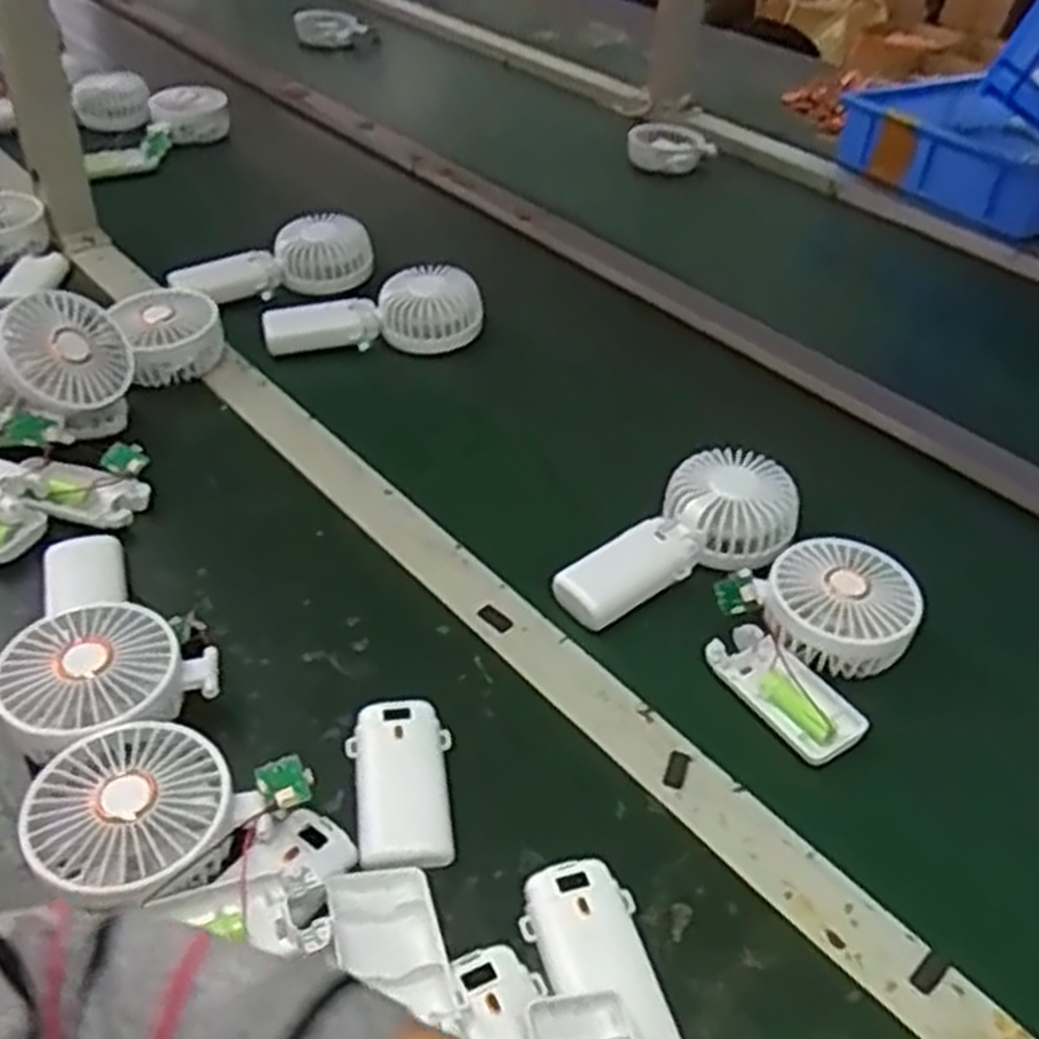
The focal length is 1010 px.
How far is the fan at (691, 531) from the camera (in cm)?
65.4
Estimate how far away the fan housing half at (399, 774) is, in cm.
49.6
